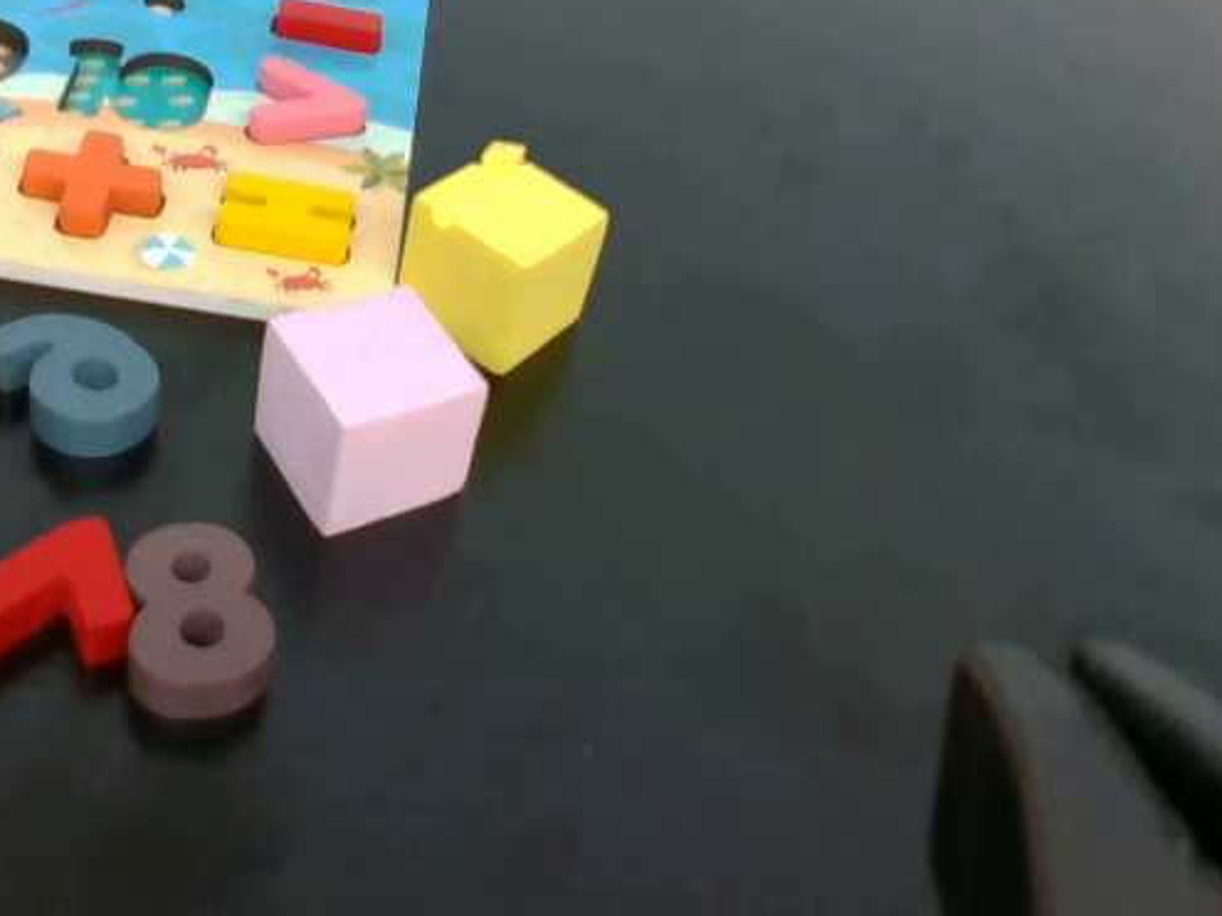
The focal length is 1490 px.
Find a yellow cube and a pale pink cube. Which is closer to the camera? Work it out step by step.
Yellow cube: pixel (504, 238), depth: about 31.0 cm
Pale pink cube: pixel (374, 398), depth: about 26.8 cm
Depths: 26.8 < 31.0
Closer to the camera: pale pink cube
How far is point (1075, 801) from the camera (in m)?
0.087
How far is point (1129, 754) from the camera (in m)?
0.093
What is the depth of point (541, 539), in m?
0.286
